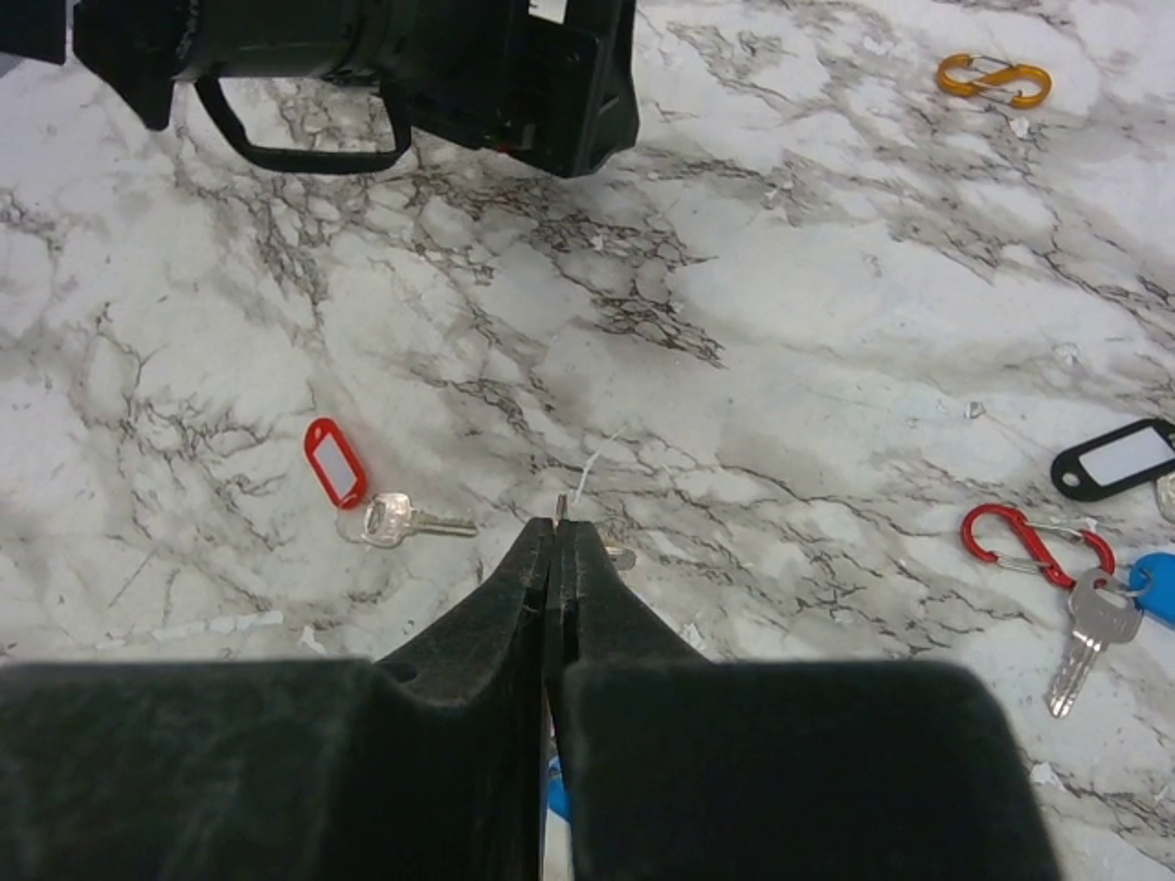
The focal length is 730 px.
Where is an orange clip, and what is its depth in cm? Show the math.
Location: (988, 83)
Endpoints: (939, 70), (1049, 91)
Size in pixels = √((1049 - 939)² + (91 - 70)²) = 112 px
Real size ≈ 5.1 cm
Distance from the camera = focal length × real size / size in pixels = 730 × 5.1 / 112 = 33.2 cm
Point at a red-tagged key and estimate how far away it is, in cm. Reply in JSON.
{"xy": [333, 457], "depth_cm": 32.9}
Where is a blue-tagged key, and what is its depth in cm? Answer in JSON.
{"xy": [1148, 573], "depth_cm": 24.8}
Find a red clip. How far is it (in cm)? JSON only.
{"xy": [1041, 560], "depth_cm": 25.7}
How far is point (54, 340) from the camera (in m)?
0.40
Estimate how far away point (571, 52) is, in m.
0.25
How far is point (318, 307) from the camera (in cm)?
37.1
